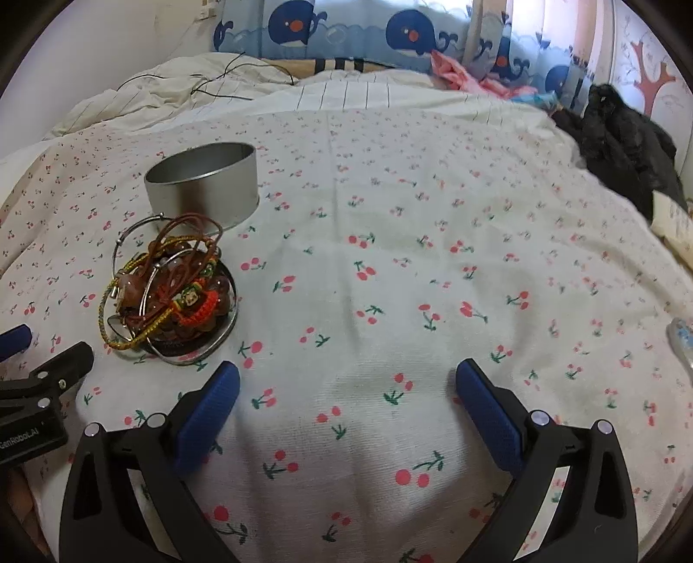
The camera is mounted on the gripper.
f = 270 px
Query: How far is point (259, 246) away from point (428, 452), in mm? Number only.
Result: 160
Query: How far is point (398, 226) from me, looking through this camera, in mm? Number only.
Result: 194
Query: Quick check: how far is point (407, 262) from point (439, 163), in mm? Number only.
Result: 172
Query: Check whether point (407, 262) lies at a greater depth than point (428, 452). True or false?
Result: true
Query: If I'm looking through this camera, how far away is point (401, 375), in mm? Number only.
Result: 106
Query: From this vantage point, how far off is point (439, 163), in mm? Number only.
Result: 269
